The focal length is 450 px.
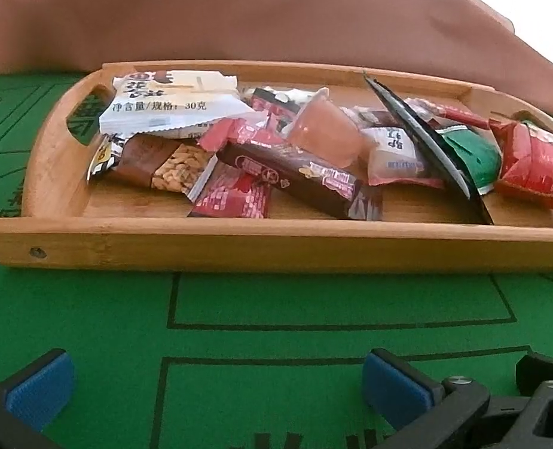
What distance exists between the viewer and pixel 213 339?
0.544ft

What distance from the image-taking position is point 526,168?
0.236 m

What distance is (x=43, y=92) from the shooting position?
0.383 metres

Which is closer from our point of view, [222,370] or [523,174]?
[222,370]

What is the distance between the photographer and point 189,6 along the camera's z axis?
0.418 m

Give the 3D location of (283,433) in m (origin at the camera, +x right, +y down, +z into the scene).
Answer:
(0.004, 0.069, 0.136)

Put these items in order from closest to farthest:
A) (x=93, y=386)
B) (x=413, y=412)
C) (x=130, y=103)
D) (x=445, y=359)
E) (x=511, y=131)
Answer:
(x=413, y=412) → (x=93, y=386) → (x=445, y=359) → (x=130, y=103) → (x=511, y=131)

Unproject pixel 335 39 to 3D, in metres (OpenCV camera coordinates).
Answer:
(0.066, -0.193, 0.439)

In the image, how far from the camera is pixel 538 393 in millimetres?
83

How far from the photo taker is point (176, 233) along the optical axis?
0.174 meters

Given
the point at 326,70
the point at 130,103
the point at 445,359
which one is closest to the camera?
the point at 445,359

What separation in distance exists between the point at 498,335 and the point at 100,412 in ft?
0.546

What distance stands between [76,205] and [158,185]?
0.140ft

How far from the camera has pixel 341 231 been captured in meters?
0.182

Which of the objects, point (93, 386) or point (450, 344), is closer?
point (93, 386)

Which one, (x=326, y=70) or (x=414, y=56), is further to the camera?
(x=414, y=56)

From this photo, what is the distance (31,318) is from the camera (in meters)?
0.163

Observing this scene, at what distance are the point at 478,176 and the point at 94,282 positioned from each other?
21.8 centimetres

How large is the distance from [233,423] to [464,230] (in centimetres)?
12.8

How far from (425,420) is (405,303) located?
0.377 ft

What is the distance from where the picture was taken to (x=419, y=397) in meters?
0.101

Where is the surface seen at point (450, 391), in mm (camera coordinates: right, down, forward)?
(42, 39, 96)

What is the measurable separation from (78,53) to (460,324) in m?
0.429
